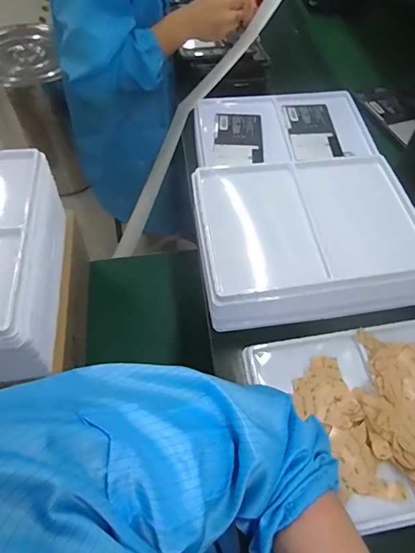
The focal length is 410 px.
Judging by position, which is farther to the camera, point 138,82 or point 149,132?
point 149,132

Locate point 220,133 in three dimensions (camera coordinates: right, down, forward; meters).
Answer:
(0.025, -0.275, 0.794)

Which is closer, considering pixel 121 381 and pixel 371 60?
pixel 121 381

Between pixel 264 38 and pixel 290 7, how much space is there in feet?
0.355

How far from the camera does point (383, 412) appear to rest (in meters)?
0.512

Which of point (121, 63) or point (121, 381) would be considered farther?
point (121, 63)

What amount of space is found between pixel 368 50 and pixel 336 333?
111.2cm

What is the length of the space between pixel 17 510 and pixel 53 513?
1.4 cm

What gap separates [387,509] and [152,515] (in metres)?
0.358

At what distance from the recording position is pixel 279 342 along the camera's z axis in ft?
1.949

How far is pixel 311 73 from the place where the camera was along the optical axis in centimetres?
135.7

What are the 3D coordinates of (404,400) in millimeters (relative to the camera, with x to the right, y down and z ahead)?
(254, 159, 522)

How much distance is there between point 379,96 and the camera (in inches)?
37.45

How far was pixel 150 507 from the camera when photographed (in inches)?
8.91

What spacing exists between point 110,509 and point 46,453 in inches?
1.97

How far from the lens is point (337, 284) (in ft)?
1.803

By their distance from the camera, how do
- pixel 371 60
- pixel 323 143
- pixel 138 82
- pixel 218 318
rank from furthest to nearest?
pixel 371 60 > pixel 138 82 > pixel 323 143 > pixel 218 318

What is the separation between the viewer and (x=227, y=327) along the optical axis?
604 millimetres

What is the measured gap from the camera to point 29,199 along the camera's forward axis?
2.002 ft

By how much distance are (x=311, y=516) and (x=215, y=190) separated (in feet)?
1.553

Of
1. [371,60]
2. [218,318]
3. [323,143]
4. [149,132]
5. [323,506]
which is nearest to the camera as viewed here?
[323,506]

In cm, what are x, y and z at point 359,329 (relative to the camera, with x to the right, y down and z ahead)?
(22.0, 7.7, 58.9)

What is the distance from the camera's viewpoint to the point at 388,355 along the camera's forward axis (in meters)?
0.563
